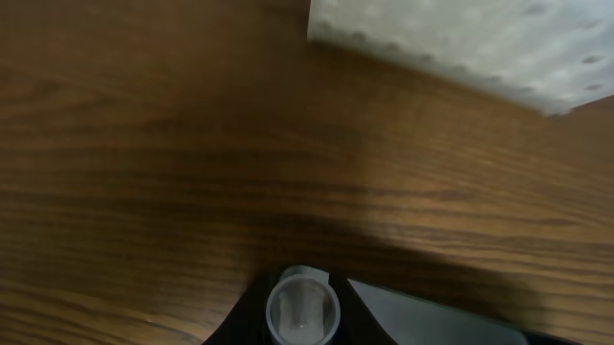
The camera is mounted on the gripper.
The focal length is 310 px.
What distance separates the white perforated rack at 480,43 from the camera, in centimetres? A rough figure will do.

18 centimetres.

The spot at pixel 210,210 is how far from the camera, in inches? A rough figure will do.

8 inches.

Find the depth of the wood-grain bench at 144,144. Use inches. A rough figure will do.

8 inches.

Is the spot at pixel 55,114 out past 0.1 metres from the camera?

Yes.

